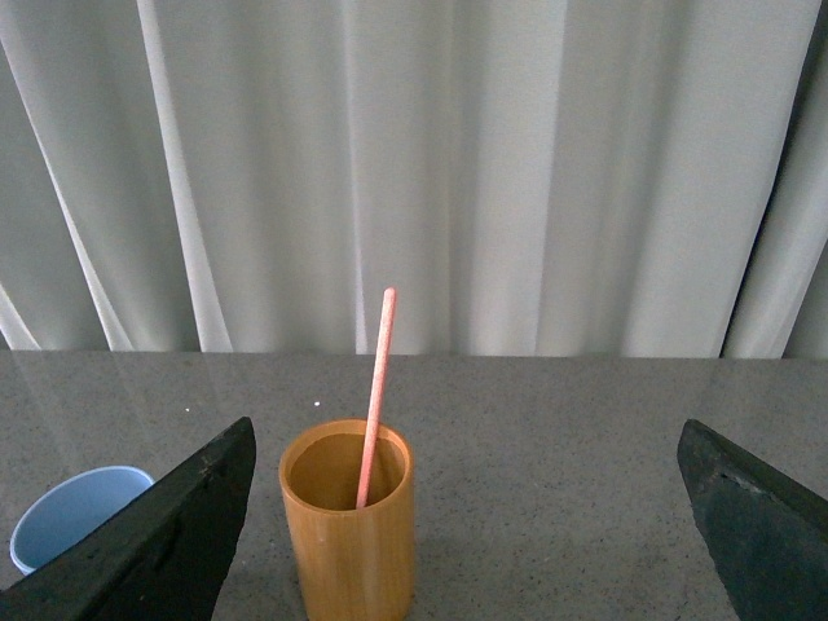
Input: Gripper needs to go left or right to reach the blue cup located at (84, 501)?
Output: left
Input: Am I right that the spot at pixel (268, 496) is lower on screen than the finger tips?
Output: yes
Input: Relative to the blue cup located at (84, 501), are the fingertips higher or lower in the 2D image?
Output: higher
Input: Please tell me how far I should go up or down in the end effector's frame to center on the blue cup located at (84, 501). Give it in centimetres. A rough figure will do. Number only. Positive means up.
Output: -21
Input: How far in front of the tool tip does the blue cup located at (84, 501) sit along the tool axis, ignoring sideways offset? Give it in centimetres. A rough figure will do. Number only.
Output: 16
